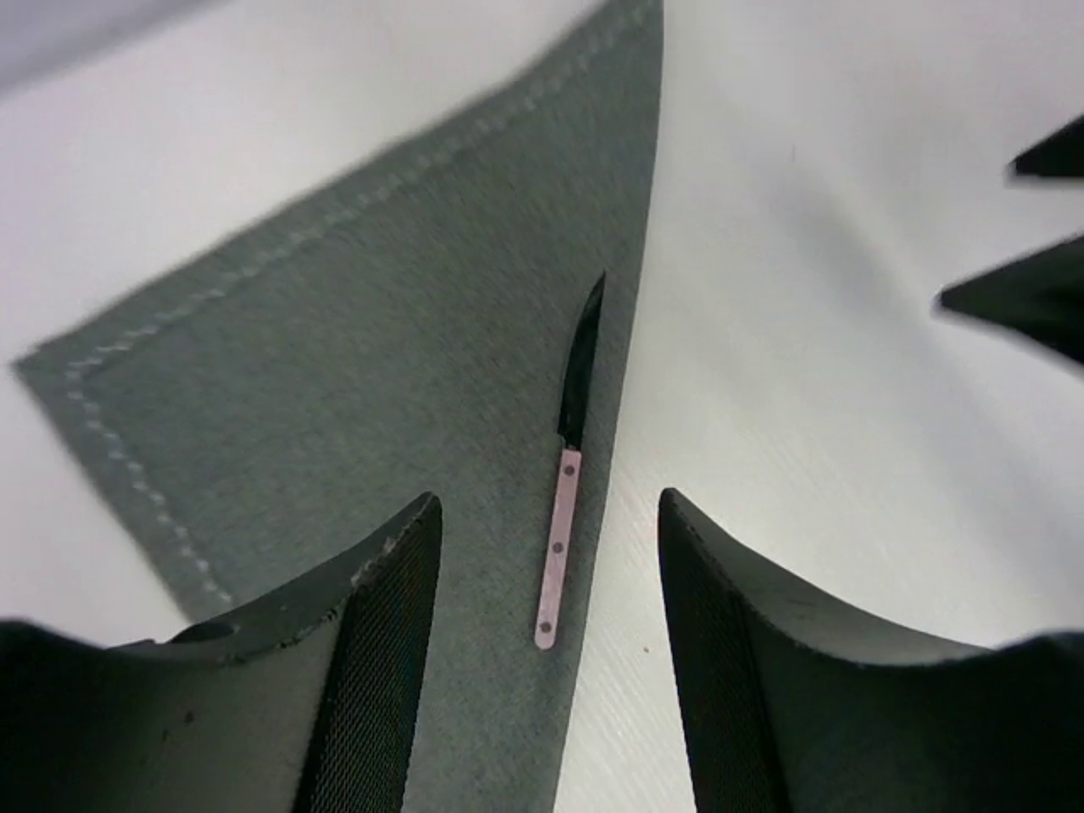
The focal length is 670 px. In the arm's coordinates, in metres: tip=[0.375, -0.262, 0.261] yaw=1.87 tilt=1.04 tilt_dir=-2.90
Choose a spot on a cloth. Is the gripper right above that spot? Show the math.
Cloth: at (359, 356)
Going straight down, the gripper lands at: (507, 509)
Offset right in the image: about -0.091 m
Offset up in the image: about 0.092 m
Image right, in the arm's axes = (cos(yaw), sin(yaw)) = (cos(1.87), sin(1.87)) = (-0.295, 0.956)
Image up, in the arm's axes = (-sin(yaw), cos(yaw)) = (-0.956, -0.295)
Move = offset right * image right + offset up * image up = -0.091 * (-0.295, 0.956) + 0.092 * (-0.956, -0.295) = (-0.061, -0.114) m
New position = tip + move = (0.375, -0.262) + (-0.061, -0.114) = (0.314, -0.376) m
Length of the move = sqrt((-0.061)^2 + (-0.114)^2) = 0.129 m
Lined up (within 0.02 m)? 0.129 >= 0.02, so no
